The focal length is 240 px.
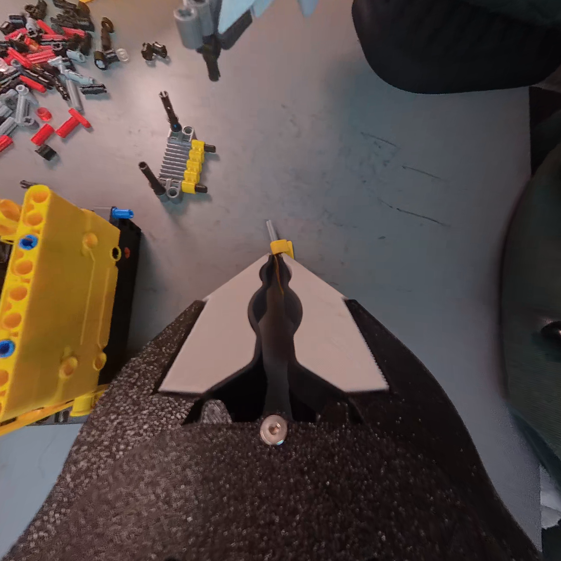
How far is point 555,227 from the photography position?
15.3cm

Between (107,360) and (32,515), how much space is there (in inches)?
3.29

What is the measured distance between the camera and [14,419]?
0.082 m

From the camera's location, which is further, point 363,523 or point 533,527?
point 533,527

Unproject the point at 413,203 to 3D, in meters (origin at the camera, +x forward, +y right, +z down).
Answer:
(0.176, 0.100, -0.057)

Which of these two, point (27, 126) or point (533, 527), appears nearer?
point (533, 527)

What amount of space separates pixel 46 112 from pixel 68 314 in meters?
0.167

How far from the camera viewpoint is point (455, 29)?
188 millimetres

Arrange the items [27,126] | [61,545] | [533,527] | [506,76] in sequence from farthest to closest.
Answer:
1. [506,76]
2. [27,126]
3. [533,527]
4. [61,545]

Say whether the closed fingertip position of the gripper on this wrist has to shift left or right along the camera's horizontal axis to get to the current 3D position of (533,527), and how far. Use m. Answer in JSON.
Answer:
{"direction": "right", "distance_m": 0.145}

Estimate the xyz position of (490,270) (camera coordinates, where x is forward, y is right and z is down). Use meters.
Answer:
(0.170, 0.151, -0.007)

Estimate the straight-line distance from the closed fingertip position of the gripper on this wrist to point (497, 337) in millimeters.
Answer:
156

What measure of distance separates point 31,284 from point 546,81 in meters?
0.401

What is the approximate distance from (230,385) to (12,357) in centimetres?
6.3

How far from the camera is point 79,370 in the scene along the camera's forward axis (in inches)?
3.55

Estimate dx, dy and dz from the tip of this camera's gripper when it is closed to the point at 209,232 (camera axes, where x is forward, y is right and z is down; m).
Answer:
(0.004, -0.047, -0.018)

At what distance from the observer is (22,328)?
0.069 m

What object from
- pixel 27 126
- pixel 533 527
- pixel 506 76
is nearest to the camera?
pixel 533 527

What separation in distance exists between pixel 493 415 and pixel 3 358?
0.773 ft

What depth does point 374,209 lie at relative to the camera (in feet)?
0.563

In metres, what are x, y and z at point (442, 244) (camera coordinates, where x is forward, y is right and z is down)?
(0.170, 0.117, -0.026)

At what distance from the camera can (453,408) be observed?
6.0 centimetres

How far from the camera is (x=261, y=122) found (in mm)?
178

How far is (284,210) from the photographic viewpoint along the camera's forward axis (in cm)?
16.5

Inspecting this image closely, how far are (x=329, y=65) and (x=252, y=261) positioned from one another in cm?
18.2

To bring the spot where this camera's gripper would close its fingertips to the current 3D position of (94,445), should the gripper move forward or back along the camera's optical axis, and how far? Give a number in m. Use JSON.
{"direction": "back", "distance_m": 0.100}

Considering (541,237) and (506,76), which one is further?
(506,76)
